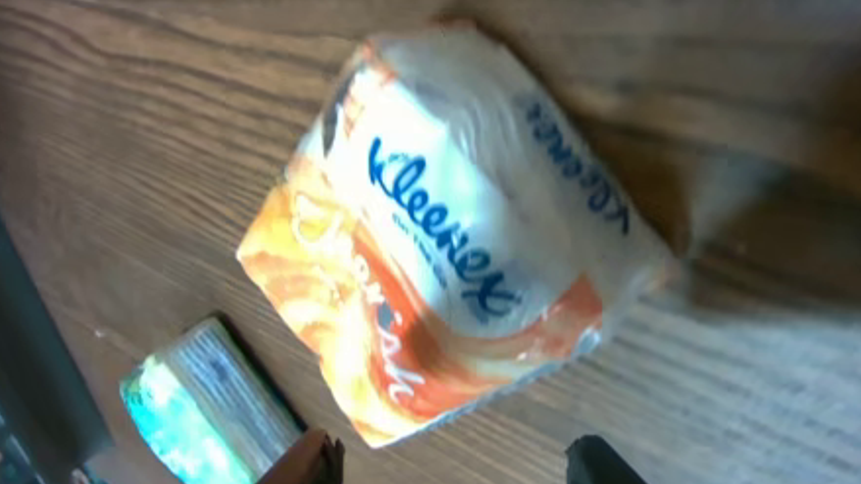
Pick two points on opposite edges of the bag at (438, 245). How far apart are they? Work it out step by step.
Actual span ≈ 4.9 cm
Endpoints: (330, 105), (538, 373)
Span in pixels = √((538 - 330)² + (373 - 105)²) = 339 px
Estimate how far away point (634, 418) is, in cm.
12.4
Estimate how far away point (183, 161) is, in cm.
18.3
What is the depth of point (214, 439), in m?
0.200
